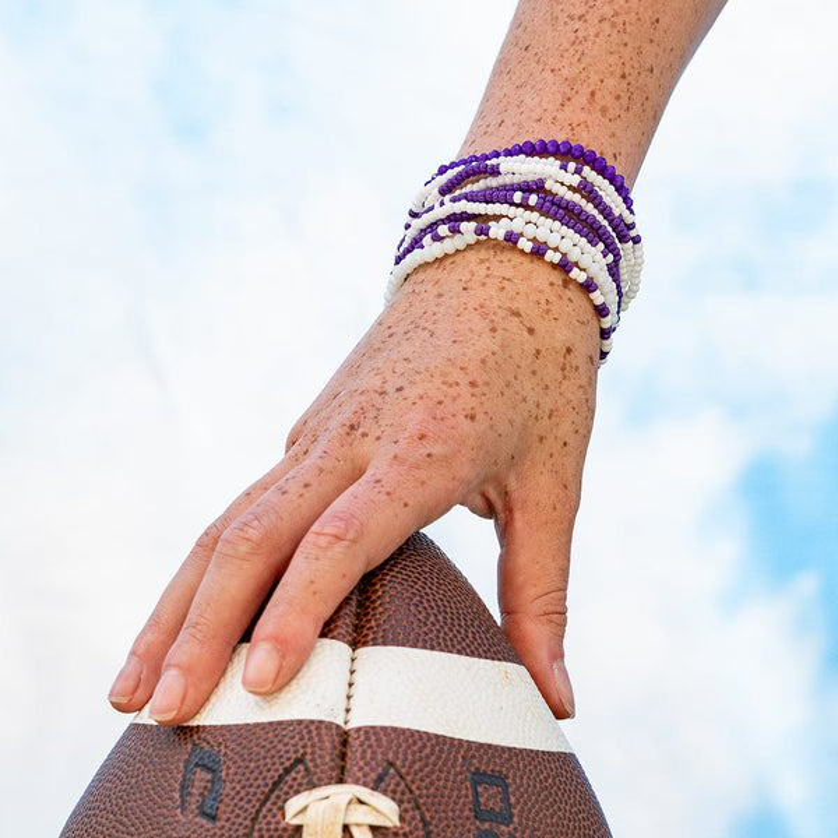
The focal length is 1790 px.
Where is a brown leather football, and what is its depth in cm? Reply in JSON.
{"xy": [359, 736], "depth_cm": 50.7}
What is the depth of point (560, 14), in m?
0.71
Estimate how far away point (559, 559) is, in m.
0.61
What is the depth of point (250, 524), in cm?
54.0
